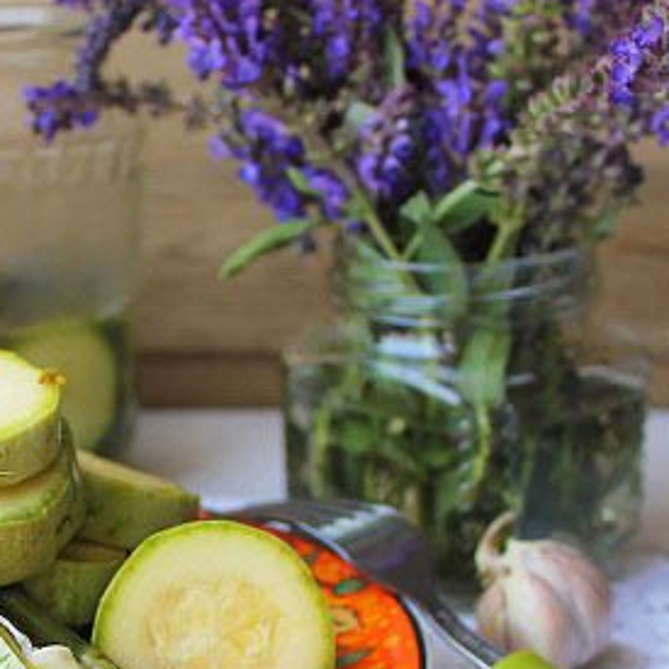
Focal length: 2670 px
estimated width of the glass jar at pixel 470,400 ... 3.3in.
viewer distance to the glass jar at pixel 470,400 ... 26.7in.
